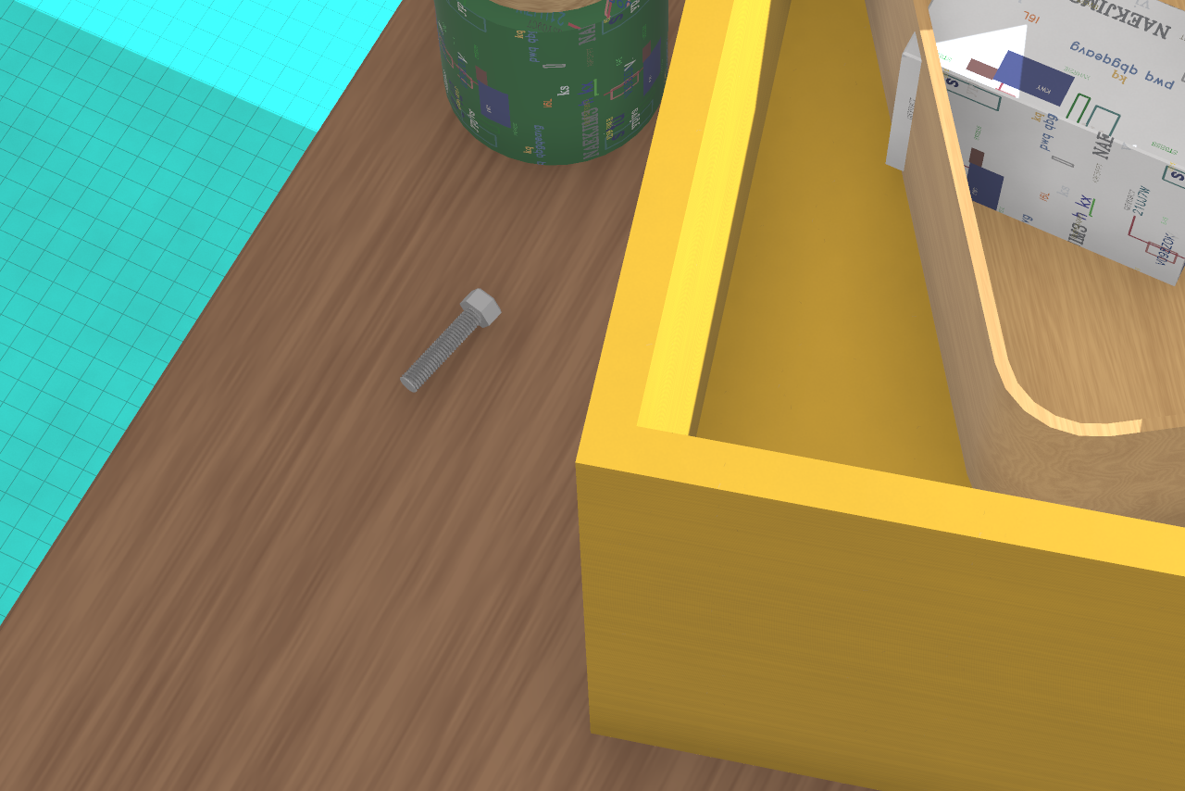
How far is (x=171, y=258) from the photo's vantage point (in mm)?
1785

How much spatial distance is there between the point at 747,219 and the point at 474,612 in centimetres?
18.5

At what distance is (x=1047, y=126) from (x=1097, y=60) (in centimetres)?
2.9

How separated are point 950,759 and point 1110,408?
0.16 m

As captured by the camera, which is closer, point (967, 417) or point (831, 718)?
point (831, 718)

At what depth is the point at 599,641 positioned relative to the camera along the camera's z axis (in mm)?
849

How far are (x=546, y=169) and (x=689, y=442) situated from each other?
31.3 centimetres

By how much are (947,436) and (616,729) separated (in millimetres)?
163

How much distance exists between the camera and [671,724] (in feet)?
2.97

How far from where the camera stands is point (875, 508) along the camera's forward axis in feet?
2.38

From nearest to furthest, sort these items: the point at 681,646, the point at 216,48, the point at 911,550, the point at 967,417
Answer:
the point at 911,550 < the point at 681,646 < the point at 967,417 < the point at 216,48

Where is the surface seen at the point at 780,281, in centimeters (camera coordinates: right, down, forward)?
(6.9, -4.2, 100.2)

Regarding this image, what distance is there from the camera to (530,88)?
97.6cm

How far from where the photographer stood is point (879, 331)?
993 millimetres

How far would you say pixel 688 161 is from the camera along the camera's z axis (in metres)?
0.77

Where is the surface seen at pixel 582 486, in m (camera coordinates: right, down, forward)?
(-0.003, 0.025, 0.745)

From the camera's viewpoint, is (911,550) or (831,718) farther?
(831,718)

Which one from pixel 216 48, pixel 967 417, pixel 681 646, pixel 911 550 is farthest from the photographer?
pixel 216 48

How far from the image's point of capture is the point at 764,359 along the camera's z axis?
98.8 centimetres

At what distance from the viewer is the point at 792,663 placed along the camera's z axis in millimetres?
831

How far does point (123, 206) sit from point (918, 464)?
0.95m

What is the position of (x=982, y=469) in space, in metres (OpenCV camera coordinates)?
(0.135, 0.026, 0.943)
